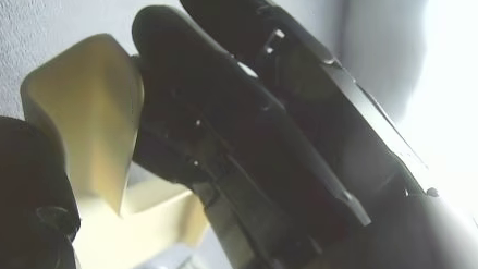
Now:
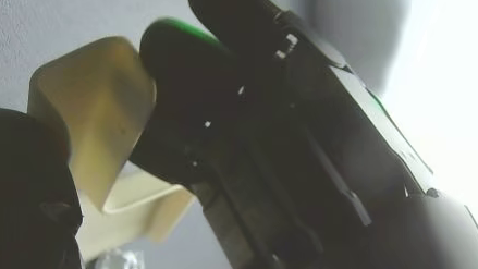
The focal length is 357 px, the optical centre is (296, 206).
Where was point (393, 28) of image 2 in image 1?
[416, 63]
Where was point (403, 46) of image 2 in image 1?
[425, 78]
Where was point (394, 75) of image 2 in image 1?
[416, 104]
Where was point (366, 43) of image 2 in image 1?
[390, 75]
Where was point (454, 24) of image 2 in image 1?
[474, 60]
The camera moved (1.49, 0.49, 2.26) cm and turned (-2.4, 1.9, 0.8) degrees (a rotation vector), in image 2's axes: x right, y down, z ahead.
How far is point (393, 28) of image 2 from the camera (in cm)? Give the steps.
In image 1: (416, 63)
Lens distortion: small
With the camera's turn undone = (416, 63) rotated by (2.4, -1.9, -0.8) degrees = (403, 45)
Parallax in y = 45 − 28 = 17 px
Pixels from centre = 45 − 206 = -161 px
Depth = (focal length × move down − pixels from centre × move ahead) / parallax = (357 × 0.49 − (-161) × 2.26) / 17 = (174.93 − (-363.86)) / 17 = 538.79 / 17 = 31.7 cm
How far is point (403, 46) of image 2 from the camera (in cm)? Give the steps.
In image 1: (425, 78)
Lens distortion: small
With the camera's turn undone = (425, 78) rotated by (2.4, -1.9, -0.8) degrees = (412, 61)
Parallax in y = 61 − 46 = 15 px
Pixels from centre = 61 − 206 = -145 px
Depth = (focal length × move down − pixels from centre × move ahead) / parallax = (357 × 0.49 − (-145) × 2.26) / 15 = (174.93 − (-327.7)) / 15 = 502.63 / 15 = 33.5 cm
